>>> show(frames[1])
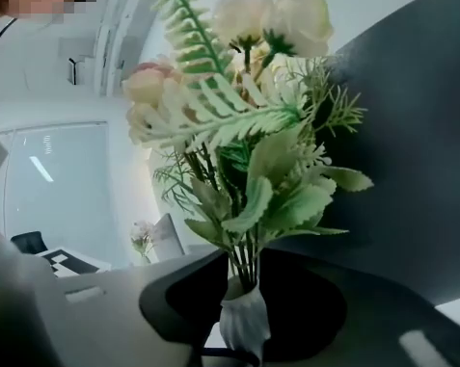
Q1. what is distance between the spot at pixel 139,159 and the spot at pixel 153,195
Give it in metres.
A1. approximately 0.43m

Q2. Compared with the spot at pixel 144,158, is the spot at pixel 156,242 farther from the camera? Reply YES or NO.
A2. NO

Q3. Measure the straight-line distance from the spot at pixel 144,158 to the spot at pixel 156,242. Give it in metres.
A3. approximately 1.11m

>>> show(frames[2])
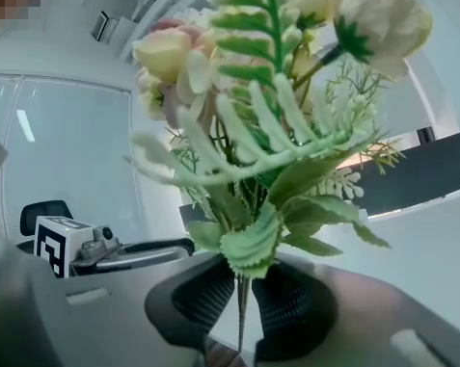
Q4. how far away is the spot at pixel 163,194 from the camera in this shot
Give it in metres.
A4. approximately 1.41m

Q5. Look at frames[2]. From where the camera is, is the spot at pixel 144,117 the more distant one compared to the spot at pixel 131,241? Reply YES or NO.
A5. YES

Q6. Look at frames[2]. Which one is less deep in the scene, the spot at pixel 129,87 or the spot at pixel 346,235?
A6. the spot at pixel 346,235

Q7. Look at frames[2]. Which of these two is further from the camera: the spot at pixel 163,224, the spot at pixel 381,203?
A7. the spot at pixel 163,224

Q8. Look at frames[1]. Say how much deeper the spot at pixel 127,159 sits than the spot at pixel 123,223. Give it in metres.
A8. approximately 0.20m

